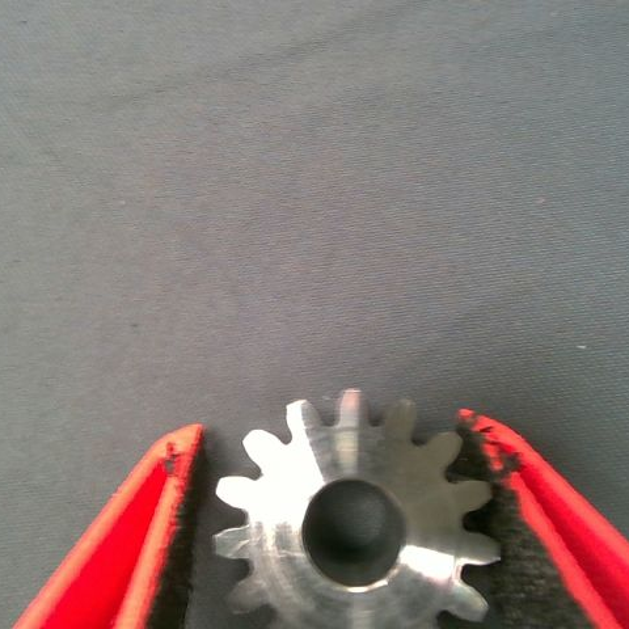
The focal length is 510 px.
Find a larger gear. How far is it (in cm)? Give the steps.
Location: (378, 569)
Edge pixels: (240, 509), (475, 509)
Apparent span = 475 − 240 = 235 px
Real span ≈ 3.4 cm
Depth = focal length × real span ÷ apparent span = 510 × 3.4 ÷ 235 = 7.4 cm
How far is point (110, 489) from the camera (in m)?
0.097
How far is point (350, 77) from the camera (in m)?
0.110
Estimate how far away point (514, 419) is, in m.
0.095
